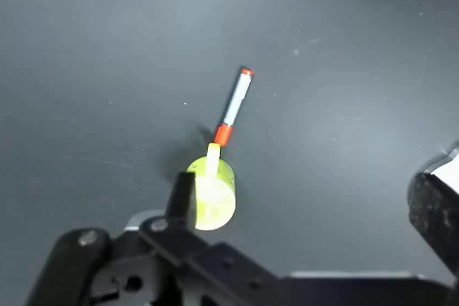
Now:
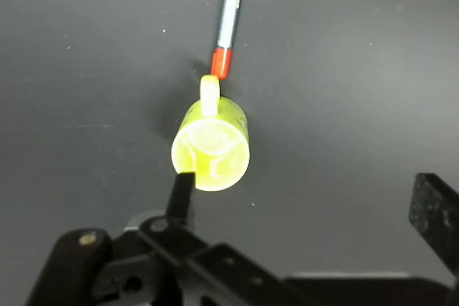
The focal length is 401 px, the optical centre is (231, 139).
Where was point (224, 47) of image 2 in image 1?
[228, 124]
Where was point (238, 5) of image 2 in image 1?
[244, 97]
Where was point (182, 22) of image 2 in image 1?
[200, 99]
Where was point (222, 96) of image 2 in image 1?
[220, 158]
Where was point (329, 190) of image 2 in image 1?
[288, 243]
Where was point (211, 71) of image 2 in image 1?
[214, 139]
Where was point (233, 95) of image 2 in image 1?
[228, 159]
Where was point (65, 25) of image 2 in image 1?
[111, 86]
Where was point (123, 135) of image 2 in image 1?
[136, 174]
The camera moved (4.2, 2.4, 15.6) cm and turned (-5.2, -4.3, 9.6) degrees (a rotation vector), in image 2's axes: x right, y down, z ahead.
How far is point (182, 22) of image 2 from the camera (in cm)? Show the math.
Same point in image 1: (200, 99)
Lens distortion: small
With the camera's turn undone = (200, 99) rotated by (5.2, 4.3, -9.6) degrees = (220, 65)
Parallax in y = 65 - 22 = 43 px
Pixels from centre = 65 - 139 = -74 px
Depth = (focal length × move down - pixels from centre × move ahead) / parallax = (401 × 2.4 - (-74) × 15.6) / 43 = (962.4 - (-1154.4)) / 43 = 2116.8 / 43 = 49.2 cm
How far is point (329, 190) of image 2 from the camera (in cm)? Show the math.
Same point in image 1: (288, 243)
Lens distortion: small
With the camera's turn undone = (288, 243) rotated by (5.2, 4.3, -9.6) degrees = (331, 193)
Parallax in y = 193 - 190 = 3 px, too small to triangulate
Estimated depth ≈ 56.4 cm
